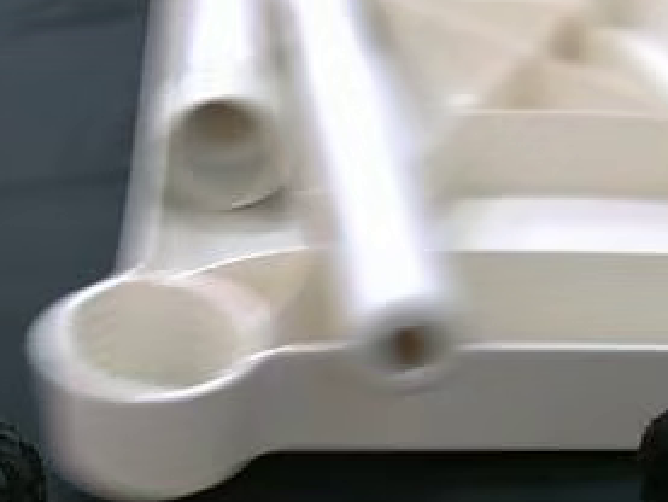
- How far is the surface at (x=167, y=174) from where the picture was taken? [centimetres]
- 35.6cm
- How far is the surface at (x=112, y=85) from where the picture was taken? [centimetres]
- 47.8cm
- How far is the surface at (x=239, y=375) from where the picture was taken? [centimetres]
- 23.0cm
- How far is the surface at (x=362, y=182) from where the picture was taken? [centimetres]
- 27.2cm
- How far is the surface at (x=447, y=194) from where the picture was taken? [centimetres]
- 39.5cm
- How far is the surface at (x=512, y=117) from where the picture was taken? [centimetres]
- 39.7cm
